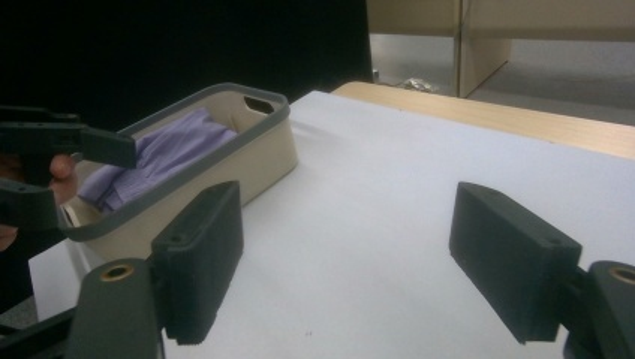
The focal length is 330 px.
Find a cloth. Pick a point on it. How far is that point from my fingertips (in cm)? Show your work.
Where the fingertips would meet: at (342, 198), depth: about 11.2 cm
Cloth: at (172, 145), depth: about 45.3 cm
Ahead = object depth - fingertip depth = 45.3 - 11.2 = 34.1 cm
Right of the fingertips: about -21.0 cm
Down from the fingertips: about -5.3 cm
Distance = sqrt(ahead^2 + right^2 + down^2) = sqrt(34.1^2 + (-21.0)^2 + (-5.3)^2) = 40.4 cm
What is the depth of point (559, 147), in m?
0.352
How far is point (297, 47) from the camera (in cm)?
124.2
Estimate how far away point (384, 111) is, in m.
0.501
